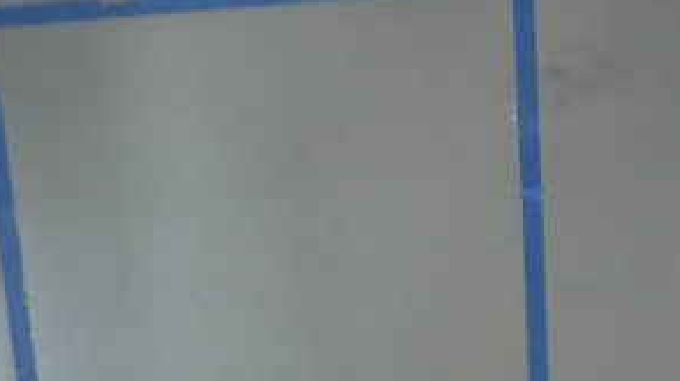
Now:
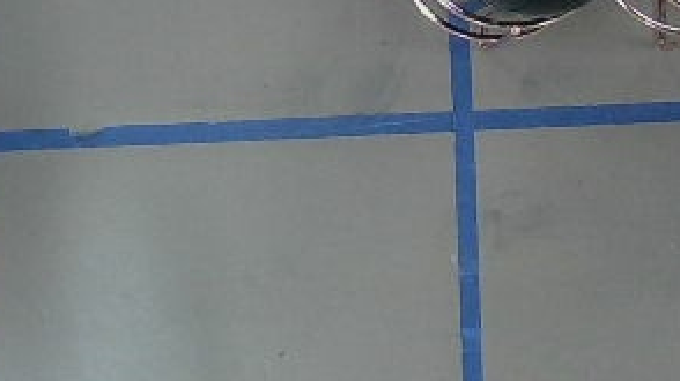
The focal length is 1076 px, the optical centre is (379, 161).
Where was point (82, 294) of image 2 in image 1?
[125, 171]
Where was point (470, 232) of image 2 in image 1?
[530, 90]
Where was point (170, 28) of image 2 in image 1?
out of view
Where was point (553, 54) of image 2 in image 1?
out of view
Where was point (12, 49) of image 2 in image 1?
out of view
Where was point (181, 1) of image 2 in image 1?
out of view
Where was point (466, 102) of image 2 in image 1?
out of view
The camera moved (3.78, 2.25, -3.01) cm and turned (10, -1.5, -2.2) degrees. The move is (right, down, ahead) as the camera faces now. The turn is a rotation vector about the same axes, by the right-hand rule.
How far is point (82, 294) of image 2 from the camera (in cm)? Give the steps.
Same point in image 1: (125, 171)
Lens distortion: small
Corrected for the turn = (125, 171) rotated by (-10, 1.5, 2.2) degrees = (147, 351)
Disparity in x = 147 - 82 = 65 px
Pixels from centre = 147 - 379 = -232 px
Depth = (focal length * move right - pixels from centre * move ahead) / disparity = (1076 * 3.78 - (-232) * (-3.01)) / 65 = (4067.28 - 698.32) / 65 = 3368.96 / 65 = 51.8 cm
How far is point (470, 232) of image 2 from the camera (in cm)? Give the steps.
Same point in image 1: (530, 90)
Lens distortion: small
Corrected for the turn = (530, 90) rotated by (-10, 1.5, 2.2) degrees = (559, 285)
Disparity in x = 559 - 470 = 89 px
Pixels from centre = 559 - 379 = 180 px
Depth = (focal length * move right - pixels from centre * move ahead) / disparity = (1076 * 3.78 - 180 * (-3.01)) / 89 = (4067.28 - (-541.8)) / 89 = 4609.08 / 89 = 51.8 cm
